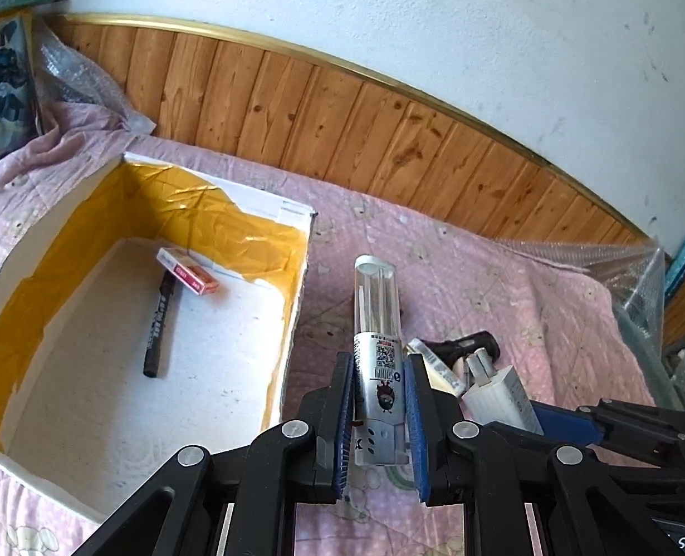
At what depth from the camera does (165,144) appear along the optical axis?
554 millimetres

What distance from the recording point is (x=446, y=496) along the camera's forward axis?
0.211 ft

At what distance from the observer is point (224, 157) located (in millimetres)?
587

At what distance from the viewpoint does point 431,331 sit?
1.470 ft

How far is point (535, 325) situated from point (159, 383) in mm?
553

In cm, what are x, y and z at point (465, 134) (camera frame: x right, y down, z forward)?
(23.0, -27.6, 58.7)

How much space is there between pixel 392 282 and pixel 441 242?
53.3cm

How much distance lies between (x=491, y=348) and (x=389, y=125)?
42.5 centimetres

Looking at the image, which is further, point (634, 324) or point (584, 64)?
point (634, 324)

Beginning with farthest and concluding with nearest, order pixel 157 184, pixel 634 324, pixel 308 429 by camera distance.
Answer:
pixel 634 324 → pixel 157 184 → pixel 308 429

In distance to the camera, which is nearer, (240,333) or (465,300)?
(240,333)

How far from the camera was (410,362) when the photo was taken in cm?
11.3

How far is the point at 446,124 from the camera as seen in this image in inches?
22.70

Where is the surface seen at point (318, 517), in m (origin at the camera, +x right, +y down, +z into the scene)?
(-0.024, 0.195, 0.231)

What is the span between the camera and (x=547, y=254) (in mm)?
753

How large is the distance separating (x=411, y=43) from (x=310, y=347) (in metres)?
0.51

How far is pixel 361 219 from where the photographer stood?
23.66 inches
